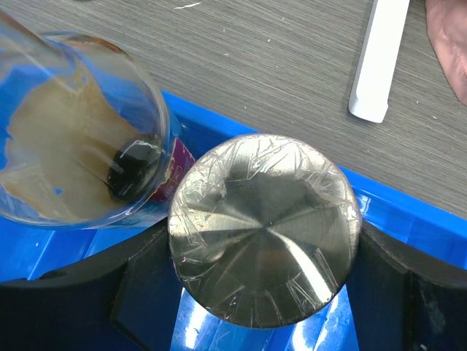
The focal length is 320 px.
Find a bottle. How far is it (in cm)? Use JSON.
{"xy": [79, 159], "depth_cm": 9.1}
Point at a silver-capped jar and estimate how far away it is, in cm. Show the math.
Pixel: (265, 219)
Opposite edges: (246, 326), (279, 136)
Size in pixels = √((279 − 246)² + (326 − 136)²) = 193 px
Physical size ≈ 6.7 cm
Depth = focal length × physical size / size in pixels = 320 × 6.7 / 193 = 11.1 cm
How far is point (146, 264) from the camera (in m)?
0.098
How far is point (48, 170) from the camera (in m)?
0.087
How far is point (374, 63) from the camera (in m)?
0.279
